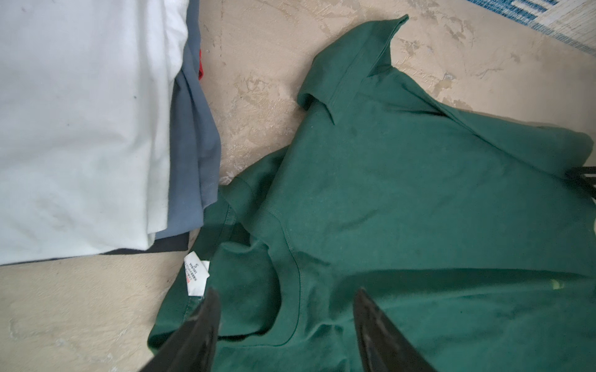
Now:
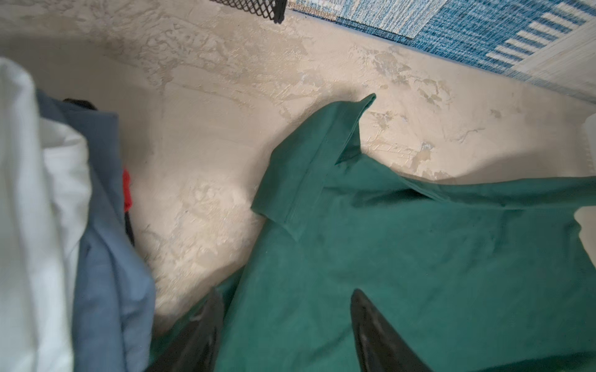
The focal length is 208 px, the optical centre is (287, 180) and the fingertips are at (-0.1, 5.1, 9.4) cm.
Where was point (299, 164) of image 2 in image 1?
[339, 65]
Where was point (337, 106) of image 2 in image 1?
[373, 25]
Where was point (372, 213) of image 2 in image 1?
[399, 121]
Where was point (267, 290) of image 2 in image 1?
[309, 161]
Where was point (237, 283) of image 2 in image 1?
[284, 154]
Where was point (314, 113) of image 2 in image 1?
[351, 30]
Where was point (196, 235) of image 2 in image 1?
[248, 118]
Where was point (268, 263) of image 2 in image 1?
[311, 139]
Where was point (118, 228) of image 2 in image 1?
[198, 83]
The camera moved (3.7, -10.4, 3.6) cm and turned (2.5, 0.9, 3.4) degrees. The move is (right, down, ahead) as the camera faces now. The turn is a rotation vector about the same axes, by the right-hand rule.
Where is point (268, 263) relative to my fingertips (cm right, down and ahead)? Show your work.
Match in image 1: (311, 139)
Lens distortion: small
Corrected for the turn = (311, 139) rotated by (-2.5, -0.9, -3.4) degrees = (305, 147)
Parallax in y = 147 - 263 = -116 px
Pixels from centre = 147 - 180 = -33 px
Depth = (focal length * move down - pixels from centre * move ahead) / parallax = (208 * (-10.4) - (-33) * 3.6) / (-116) = (-2163.2 - (-118.8)) / (-116) = -2044.4 / (-116) = 17.6 cm
Right of the camera ≈ -1.6 cm
Down from the camera ≈ 6.6 cm
Offset = (right, down, depth) - fingertips = (-1.6, 6.6, 17.6) - (-0.1, 5.1, 9.4) = (-1.5, 1.5, 8.2) cm
Between the fingers? no
